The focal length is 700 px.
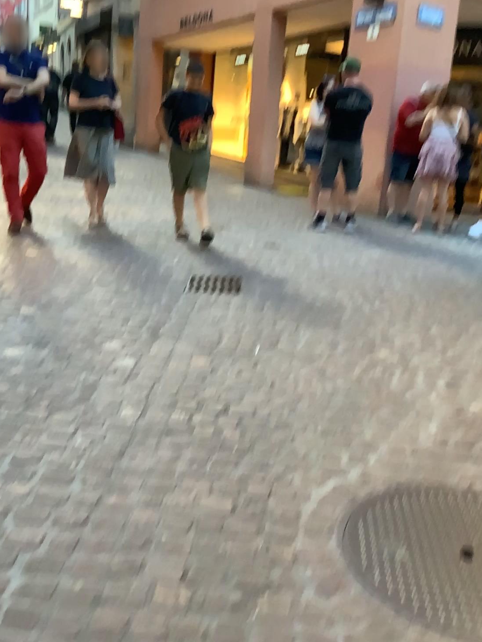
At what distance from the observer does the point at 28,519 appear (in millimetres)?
2047

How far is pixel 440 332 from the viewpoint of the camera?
159 inches

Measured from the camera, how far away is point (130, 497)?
7.24ft

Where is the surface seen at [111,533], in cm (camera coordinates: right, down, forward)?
(-37, 61, 202)

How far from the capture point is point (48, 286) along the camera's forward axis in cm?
437

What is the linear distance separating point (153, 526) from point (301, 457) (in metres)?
0.67

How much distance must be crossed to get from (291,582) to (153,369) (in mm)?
1585

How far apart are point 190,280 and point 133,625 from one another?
3.40m

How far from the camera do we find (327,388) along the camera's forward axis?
3.15m

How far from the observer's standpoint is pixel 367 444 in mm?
2641

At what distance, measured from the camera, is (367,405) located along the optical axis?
2991 millimetres

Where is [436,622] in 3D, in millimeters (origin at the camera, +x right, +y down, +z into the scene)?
(479, 738, 1733)

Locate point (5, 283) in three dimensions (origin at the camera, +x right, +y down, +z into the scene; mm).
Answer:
(-1469, -234, 4352)

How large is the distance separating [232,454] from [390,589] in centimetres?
83

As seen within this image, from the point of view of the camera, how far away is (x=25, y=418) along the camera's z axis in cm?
266

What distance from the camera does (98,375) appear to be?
3123mm
